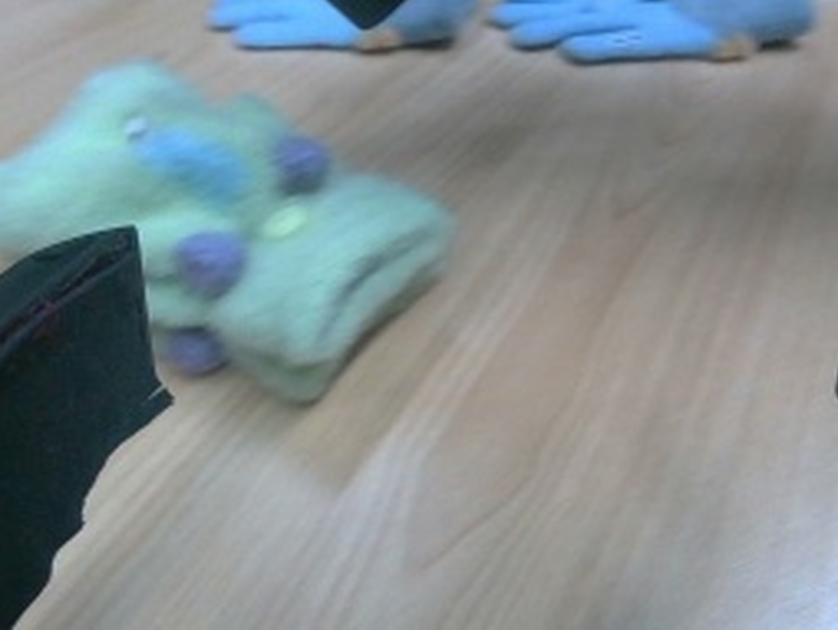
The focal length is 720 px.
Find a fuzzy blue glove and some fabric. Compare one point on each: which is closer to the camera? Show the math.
Fuzzy blue glove: at (641, 18), depth ~ 31.7 cm
Fabric: at (295, 245), depth ~ 17.6 cm
Depths: 17.6 < 31.7
Closer: fabric
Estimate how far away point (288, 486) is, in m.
0.161
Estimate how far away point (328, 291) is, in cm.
17.0
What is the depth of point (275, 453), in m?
0.167
